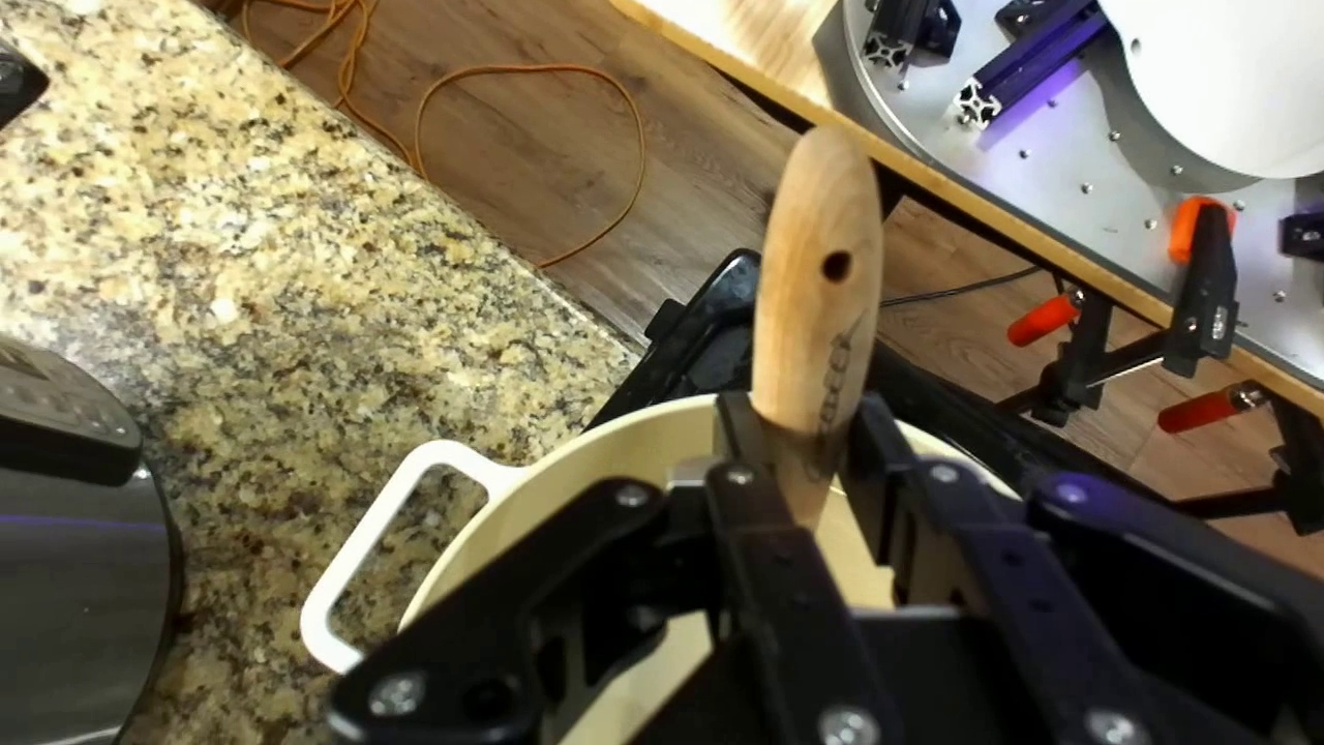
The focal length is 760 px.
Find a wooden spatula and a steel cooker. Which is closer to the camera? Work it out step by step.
Wooden spatula: pixel (817, 280), depth ~ 13.7 cm
Steel cooker: pixel (84, 580), depth ~ 31.1 cm
Depths: 13.7 < 31.1
Closer to the camera: wooden spatula
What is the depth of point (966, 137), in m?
0.437
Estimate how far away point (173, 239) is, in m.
0.438
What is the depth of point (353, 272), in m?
0.440
